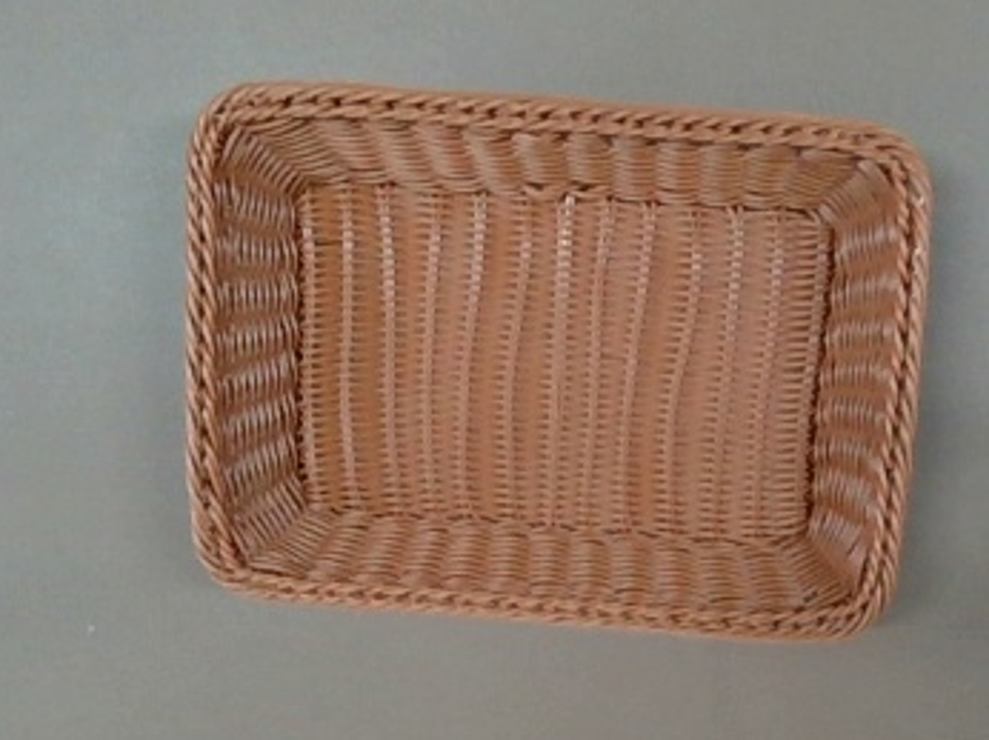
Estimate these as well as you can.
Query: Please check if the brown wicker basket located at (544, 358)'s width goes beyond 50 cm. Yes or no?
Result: no
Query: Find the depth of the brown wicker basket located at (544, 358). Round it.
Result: 58 cm
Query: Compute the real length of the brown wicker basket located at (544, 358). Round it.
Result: 34 cm
